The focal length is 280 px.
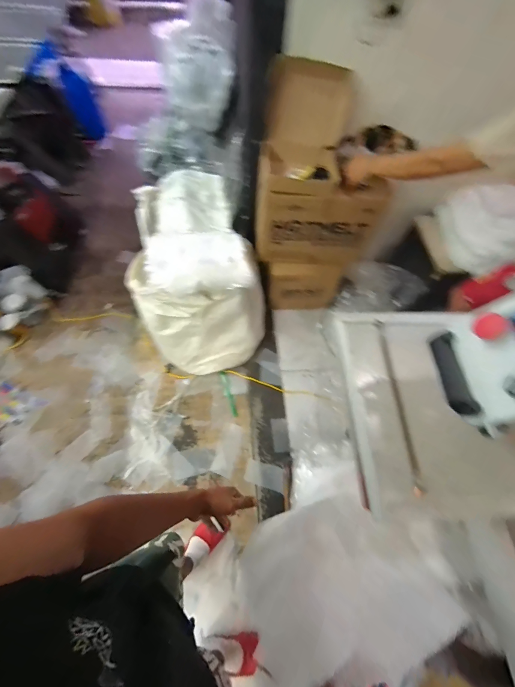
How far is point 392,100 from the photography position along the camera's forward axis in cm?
102.4

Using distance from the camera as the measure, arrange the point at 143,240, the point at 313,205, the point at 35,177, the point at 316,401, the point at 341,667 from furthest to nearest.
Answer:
the point at 35,177
the point at 143,240
the point at 316,401
the point at 313,205
the point at 341,667

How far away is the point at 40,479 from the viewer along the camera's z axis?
130.6 cm

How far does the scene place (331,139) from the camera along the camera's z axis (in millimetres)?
1194

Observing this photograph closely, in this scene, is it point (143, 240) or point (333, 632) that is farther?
point (143, 240)

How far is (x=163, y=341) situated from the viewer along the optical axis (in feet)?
4.722

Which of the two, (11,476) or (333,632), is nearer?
(333,632)

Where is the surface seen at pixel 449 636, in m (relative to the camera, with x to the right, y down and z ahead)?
(0.368, 0.563, 0.541)

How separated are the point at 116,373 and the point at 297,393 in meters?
1.022

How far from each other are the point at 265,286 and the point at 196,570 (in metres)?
1.397

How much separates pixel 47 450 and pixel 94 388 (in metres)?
0.353

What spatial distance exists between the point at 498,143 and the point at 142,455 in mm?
1779

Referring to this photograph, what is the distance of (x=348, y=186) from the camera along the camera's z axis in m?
1.126

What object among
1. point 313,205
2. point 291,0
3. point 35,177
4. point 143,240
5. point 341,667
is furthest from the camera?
point 35,177

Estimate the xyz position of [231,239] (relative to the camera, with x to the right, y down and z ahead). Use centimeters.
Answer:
(-13.8, -54.2, 147.3)

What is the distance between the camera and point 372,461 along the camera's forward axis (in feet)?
1.719

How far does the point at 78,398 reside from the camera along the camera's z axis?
5.030 ft

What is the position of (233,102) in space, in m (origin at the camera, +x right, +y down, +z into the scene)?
(-0.171, -1.732, 2.028)

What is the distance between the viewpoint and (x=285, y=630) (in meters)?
0.536

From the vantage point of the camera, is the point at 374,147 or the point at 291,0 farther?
the point at 374,147

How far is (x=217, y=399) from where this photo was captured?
60.71 inches

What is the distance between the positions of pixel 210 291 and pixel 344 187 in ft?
2.382

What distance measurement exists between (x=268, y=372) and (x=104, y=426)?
35.52 inches
